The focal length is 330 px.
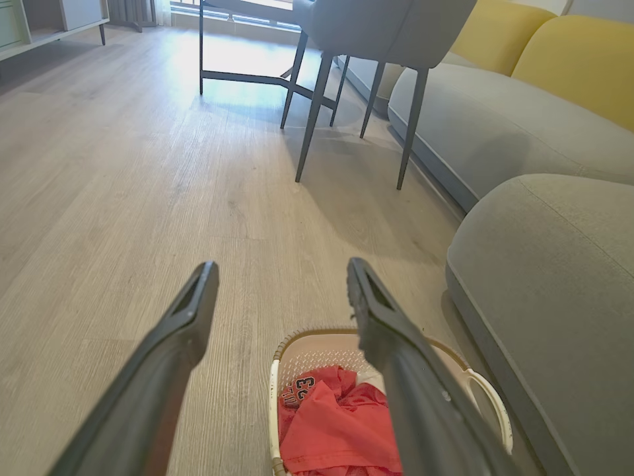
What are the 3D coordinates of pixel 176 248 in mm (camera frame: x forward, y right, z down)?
(770, -347, 26)

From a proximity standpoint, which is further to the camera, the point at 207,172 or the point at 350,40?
the point at 207,172

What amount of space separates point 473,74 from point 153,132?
1.371 m

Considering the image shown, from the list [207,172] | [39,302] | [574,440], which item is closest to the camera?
[574,440]

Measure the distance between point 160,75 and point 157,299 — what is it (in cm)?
155.3

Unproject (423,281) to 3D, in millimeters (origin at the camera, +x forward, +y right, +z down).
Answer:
(856, 273, 112)

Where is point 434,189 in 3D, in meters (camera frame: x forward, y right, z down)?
(1.273, 0.452, -0.190)

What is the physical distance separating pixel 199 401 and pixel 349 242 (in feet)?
1.819

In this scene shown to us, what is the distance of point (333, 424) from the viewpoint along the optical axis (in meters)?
0.462

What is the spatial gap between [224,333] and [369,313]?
1.973 ft

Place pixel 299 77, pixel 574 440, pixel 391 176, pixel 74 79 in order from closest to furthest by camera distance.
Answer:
1. pixel 574 440
2. pixel 391 176
3. pixel 74 79
4. pixel 299 77

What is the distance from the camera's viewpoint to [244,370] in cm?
57.7

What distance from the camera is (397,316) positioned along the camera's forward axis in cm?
8.1

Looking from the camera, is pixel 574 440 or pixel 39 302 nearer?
pixel 574 440

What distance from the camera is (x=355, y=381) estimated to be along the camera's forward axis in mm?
553

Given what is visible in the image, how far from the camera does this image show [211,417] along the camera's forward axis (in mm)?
503

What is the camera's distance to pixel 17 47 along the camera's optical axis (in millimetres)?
1165

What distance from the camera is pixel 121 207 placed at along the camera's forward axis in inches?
32.91

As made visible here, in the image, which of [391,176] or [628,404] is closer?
[628,404]

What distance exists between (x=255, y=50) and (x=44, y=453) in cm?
259.4

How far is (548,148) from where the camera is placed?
857mm

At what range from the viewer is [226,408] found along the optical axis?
1.703 ft

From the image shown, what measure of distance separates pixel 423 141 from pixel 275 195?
715 mm
